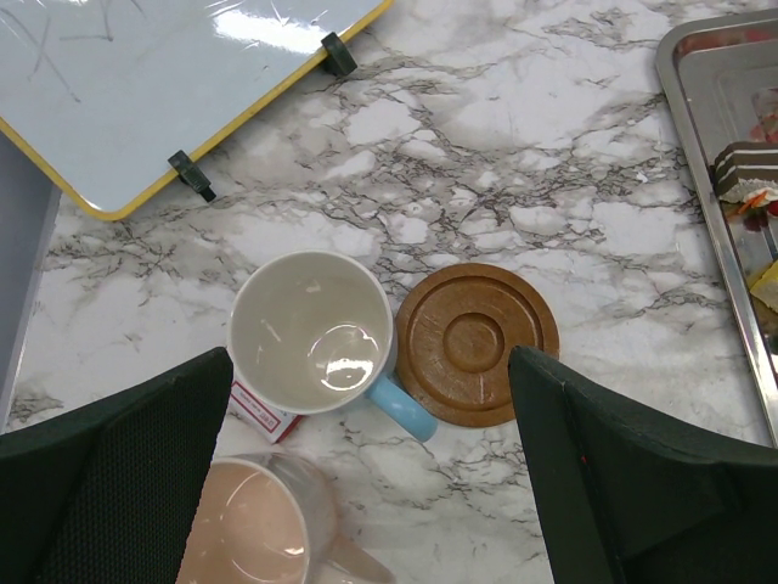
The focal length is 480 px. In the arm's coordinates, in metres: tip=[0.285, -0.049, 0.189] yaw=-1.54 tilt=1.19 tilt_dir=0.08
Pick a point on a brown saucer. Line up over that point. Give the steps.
Brown saucer: at (463, 319)
Going straight down, the gripper lands at: (395, 390)
Error right in the picture ≈ 0.038 m
Error up in the picture ≈ 0.058 m
Picture right, in the arm's axes = (cos(yaw), sin(yaw)) = (cos(-1.54), sin(-1.54)) = (0.031, -1.000)
Picture up, in the arm's axes = (-sin(yaw), cos(yaw)) = (1.000, 0.031)
Move = error right × picture right + error up × picture up = 0.038 × (0.031, -1.000) + 0.058 × (1.000, 0.031) = (0.059, -0.036) m
New position = tip + move = (0.285, -0.049) + (0.059, -0.036) = (0.344, -0.085) m
Distance to move = √(0.059² + (-0.036)²) = 0.069 m
Lined up before moving (within 0.02 m)? 0.069 ≥ 0.02, so no
